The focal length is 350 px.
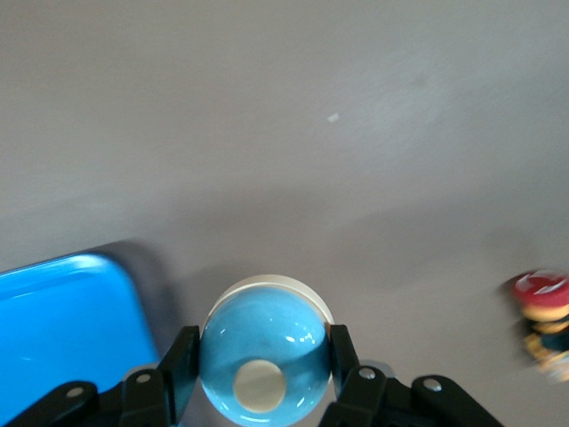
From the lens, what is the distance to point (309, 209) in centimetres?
27.8

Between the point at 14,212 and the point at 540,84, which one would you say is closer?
the point at 540,84

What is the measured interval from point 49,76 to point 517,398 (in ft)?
1.546

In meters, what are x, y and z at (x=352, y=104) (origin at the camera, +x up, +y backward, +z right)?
(0.085, -0.265, 0.051)

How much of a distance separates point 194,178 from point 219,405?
0.182m

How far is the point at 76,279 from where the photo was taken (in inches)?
11.32

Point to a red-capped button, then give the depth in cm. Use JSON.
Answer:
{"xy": [544, 320], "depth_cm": 25.7}

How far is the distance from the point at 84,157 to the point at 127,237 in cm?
7.3

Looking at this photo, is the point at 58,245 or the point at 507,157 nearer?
the point at 507,157

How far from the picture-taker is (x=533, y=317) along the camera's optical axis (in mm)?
263

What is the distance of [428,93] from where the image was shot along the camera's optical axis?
26.3cm

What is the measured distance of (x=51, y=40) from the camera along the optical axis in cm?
26.6

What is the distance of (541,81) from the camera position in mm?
258

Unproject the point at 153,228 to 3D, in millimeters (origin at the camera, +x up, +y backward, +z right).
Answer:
(-11, -284, -110)

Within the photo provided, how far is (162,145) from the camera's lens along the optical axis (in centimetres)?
27.4

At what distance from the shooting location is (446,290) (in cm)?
28.3

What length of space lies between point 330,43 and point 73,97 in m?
0.206
